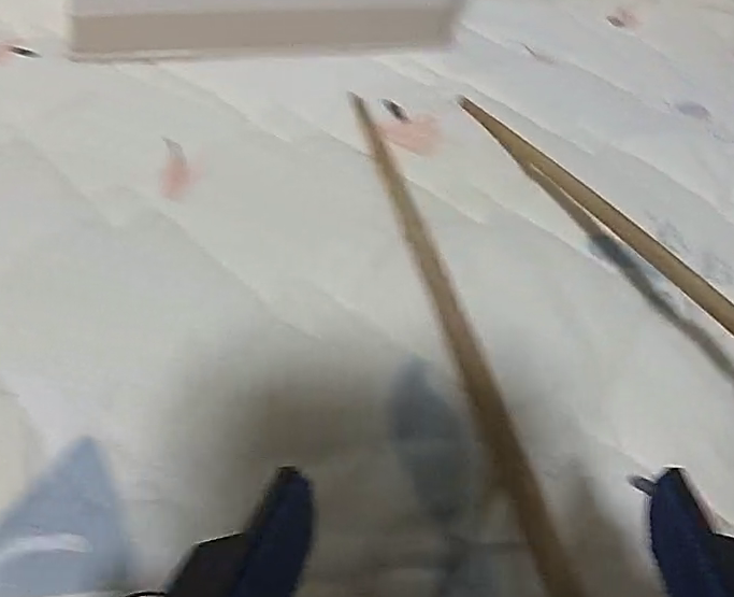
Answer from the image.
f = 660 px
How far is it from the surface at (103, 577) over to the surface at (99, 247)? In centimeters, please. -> 10.6
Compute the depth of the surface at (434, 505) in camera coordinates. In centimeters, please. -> 15.5
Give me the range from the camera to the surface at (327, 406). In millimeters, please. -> 173
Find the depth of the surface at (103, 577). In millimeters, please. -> 134
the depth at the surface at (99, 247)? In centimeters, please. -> 20.2
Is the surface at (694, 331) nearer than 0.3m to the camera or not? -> Yes.
